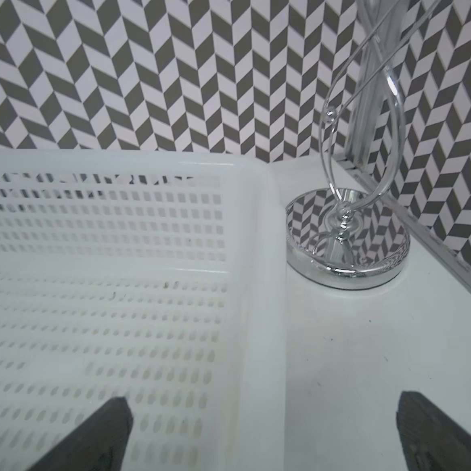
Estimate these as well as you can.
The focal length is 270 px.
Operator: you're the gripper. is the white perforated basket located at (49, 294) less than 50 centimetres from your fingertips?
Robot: Yep.
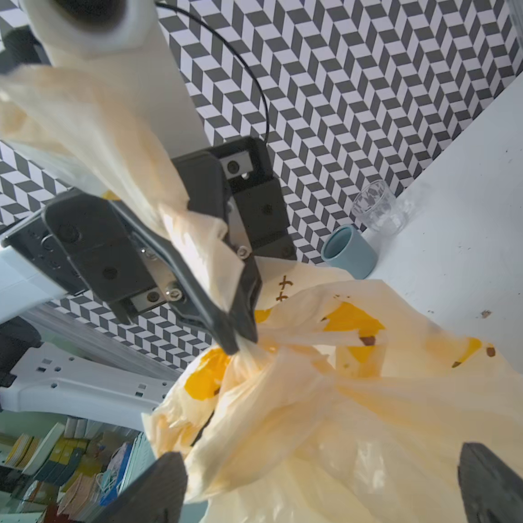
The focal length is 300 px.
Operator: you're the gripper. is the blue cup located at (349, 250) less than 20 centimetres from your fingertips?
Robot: Nope.
